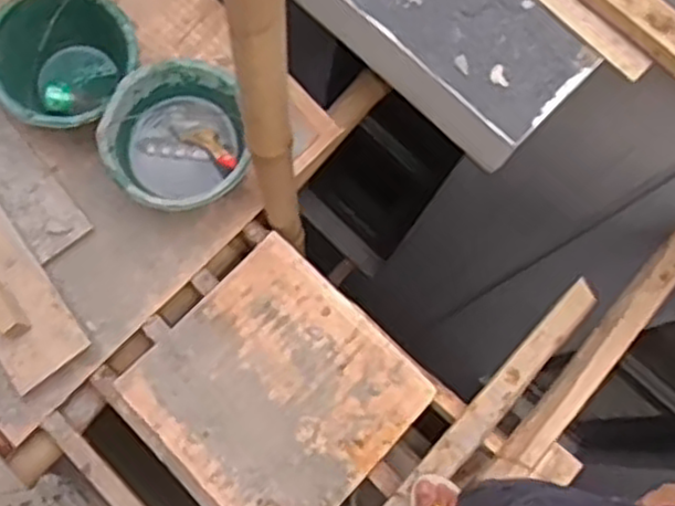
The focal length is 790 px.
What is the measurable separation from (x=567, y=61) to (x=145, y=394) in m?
0.886

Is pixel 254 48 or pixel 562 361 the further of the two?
pixel 562 361

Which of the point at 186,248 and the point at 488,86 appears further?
the point at 186,248

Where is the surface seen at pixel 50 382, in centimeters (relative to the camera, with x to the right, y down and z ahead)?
(-50.0, 22.6, 133.8)

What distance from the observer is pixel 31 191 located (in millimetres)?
1423

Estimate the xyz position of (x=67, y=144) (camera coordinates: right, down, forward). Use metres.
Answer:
(-0.532, -0.214, 1.498)

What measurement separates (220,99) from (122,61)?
0.218m

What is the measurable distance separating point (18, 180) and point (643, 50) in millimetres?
1080

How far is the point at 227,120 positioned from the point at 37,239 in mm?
410

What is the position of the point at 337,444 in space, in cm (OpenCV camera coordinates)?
(-0.3, 33.3, 139.9)

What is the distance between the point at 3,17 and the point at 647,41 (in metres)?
1.038

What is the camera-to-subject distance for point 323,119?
155.1 centimetres

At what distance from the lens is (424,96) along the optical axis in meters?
1.219

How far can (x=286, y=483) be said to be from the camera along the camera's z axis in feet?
4.475

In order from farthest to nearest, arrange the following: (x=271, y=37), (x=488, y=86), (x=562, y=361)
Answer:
(x=562, y=361)
(x=488, y=86)
(x=271, y=37)

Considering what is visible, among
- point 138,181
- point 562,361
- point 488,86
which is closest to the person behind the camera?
point 488,86

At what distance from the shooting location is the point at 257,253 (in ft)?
4.793

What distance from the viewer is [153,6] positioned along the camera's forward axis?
60.49 inches

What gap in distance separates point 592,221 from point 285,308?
2.745 feet

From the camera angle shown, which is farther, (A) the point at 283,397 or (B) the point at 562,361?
(B) the point at 562,361

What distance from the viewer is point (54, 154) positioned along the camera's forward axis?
1.480 meters

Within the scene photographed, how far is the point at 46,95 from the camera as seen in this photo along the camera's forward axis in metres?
1.440

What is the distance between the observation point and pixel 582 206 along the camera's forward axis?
184.5cm
